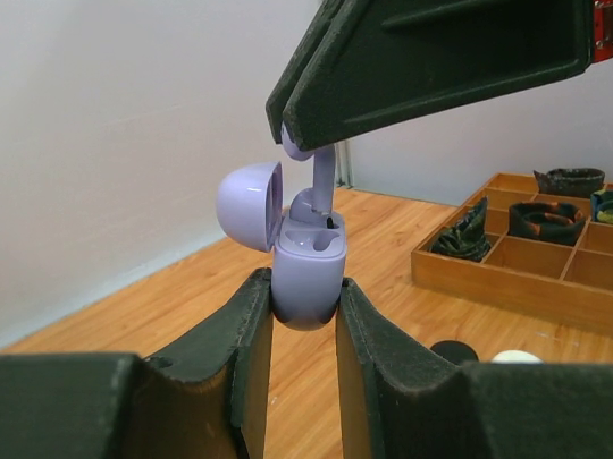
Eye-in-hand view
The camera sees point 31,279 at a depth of 603 mm.
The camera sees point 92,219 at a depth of 650 mm.
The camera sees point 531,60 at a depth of 117 mm.
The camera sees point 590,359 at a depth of 426 mm.
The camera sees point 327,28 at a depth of 124 mm.
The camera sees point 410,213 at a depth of 807 mm.
